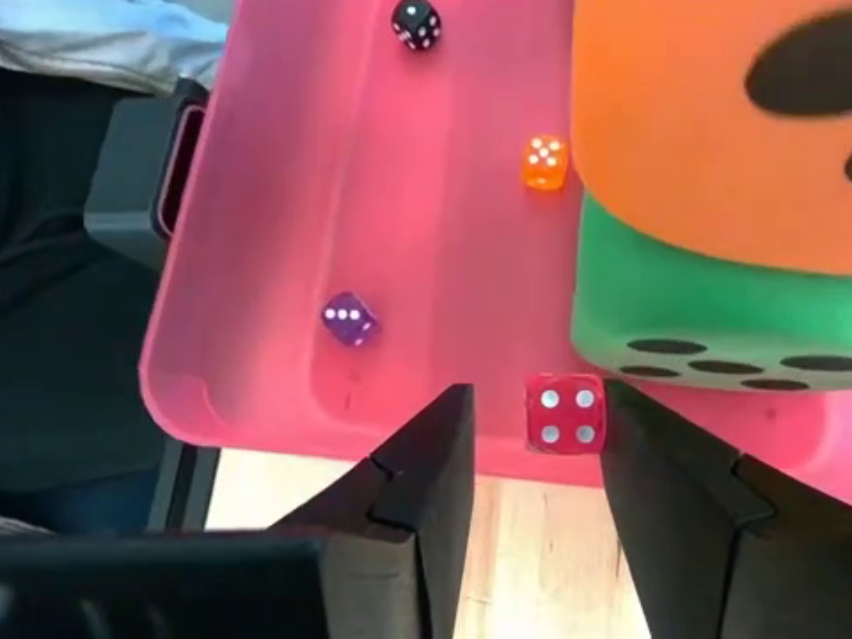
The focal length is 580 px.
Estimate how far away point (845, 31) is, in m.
0.052
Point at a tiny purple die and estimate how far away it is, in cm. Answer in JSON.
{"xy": [347, 318], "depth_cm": 18.7}
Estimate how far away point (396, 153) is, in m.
0.212
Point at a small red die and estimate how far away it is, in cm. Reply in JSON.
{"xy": [563, 396], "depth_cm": 10.4}
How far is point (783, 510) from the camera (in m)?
0.060
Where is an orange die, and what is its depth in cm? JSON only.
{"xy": [549, 151], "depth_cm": 19.5}
